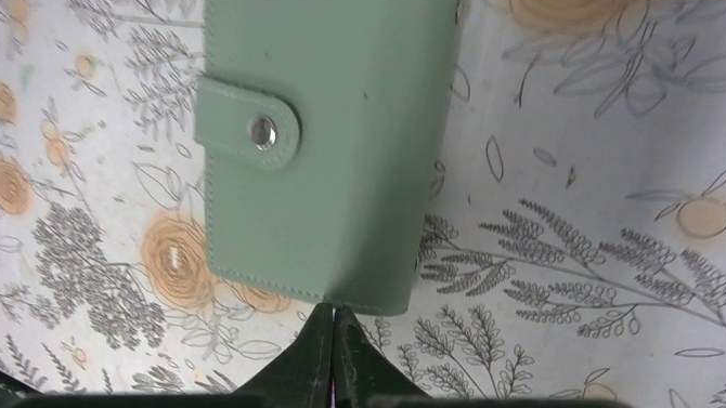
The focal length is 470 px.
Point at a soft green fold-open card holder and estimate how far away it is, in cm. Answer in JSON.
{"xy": [324, 83], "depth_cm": 13.5}
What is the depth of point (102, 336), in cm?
22.7
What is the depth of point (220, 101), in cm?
14.5
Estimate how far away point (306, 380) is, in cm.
8.5
